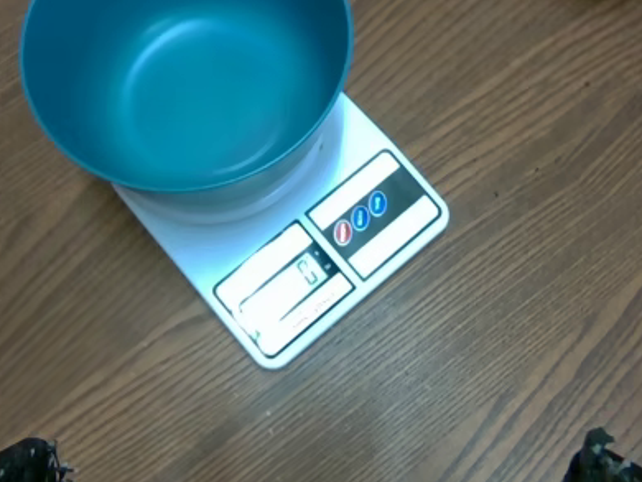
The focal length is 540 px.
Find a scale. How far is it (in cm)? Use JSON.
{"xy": [287, 244], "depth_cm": 32.8}
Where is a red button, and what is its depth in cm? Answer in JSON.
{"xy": [341, 231], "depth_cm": 33.1}
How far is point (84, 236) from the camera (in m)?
0.355
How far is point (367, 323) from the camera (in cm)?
33.8
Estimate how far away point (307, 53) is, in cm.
32.1
